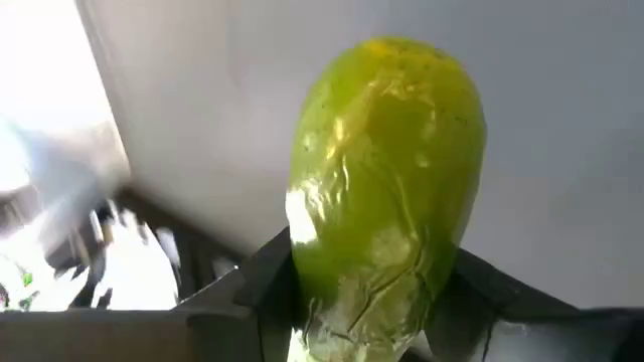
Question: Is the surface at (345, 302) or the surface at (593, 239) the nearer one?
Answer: The surface at (345, 302).

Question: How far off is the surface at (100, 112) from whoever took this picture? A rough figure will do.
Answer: Approx. 21 cm.

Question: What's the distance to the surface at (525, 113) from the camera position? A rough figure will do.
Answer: Approx. 11 cm.

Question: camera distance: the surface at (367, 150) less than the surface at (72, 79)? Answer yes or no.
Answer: Yes.

